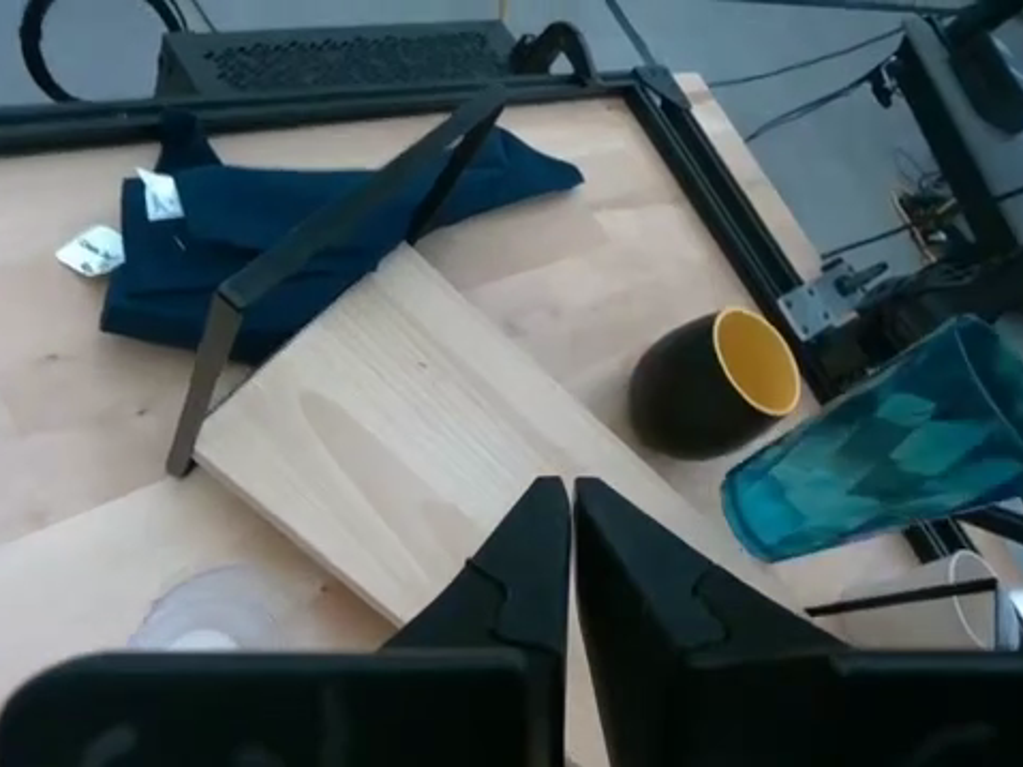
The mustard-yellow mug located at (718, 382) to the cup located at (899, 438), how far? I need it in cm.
15.5
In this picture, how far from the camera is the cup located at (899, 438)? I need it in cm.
33.4
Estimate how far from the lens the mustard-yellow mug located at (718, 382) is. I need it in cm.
47.9
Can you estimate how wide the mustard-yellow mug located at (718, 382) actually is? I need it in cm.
13.3
